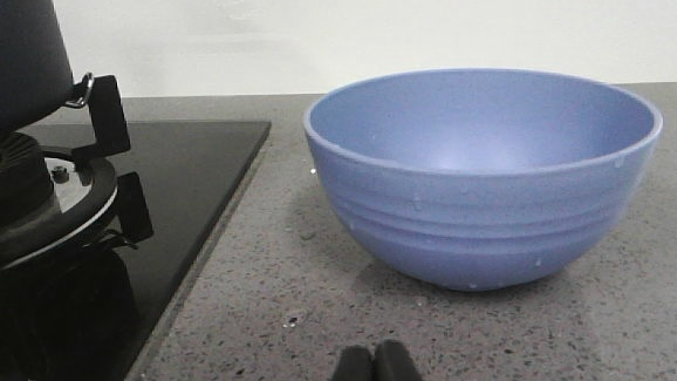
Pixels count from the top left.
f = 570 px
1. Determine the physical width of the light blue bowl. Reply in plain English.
11.9 centimetres
